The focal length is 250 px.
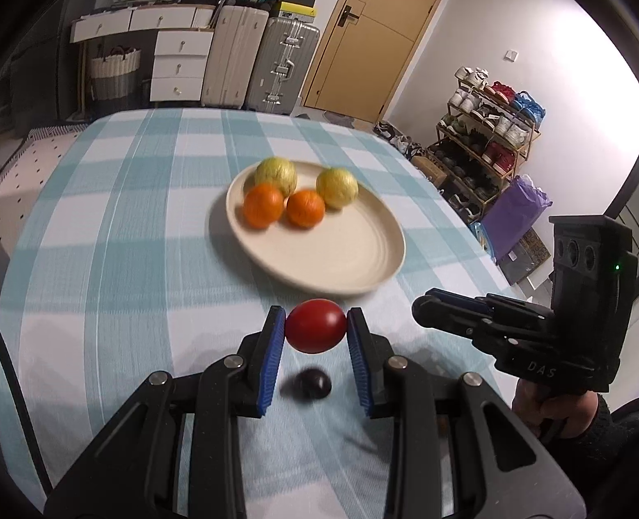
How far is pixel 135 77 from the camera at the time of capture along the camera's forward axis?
0.98m

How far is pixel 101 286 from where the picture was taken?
16.0 centimetres

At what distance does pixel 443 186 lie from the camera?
170.9 cm

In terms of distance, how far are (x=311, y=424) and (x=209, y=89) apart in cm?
179.5

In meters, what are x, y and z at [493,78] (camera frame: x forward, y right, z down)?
(1.330, 1.490, -1.505)

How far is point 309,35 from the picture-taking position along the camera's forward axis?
1135mm

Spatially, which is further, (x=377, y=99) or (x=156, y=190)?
(x=377, y=99)

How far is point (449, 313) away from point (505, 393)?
214 mm

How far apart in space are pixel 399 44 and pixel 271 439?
294.2cm

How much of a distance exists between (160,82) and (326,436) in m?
1.86

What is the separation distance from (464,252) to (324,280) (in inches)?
11.88

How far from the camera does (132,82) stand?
98.6 cm

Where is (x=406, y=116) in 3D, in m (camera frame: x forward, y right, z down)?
(2.243, 0.926, -1.495)

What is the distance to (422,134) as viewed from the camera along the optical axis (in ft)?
6.95

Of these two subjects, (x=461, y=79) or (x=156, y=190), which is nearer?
(x=156, y=190)

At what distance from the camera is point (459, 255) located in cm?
39.1

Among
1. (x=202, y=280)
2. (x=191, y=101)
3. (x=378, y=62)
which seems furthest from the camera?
(x=378, y=62)

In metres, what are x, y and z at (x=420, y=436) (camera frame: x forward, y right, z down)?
(0.048, 0.025, 0.045)

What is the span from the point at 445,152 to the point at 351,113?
3.788 feet

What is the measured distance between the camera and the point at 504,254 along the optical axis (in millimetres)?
1423

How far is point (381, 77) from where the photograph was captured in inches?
81.24

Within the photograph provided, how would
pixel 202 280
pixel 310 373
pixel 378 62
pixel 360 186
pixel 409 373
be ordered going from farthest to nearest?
pixel 378 62, pixel 360 186, pixel 202 280, pixel 310 373, pixel 409 373

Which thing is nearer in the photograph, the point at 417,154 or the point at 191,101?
the point at 191,101
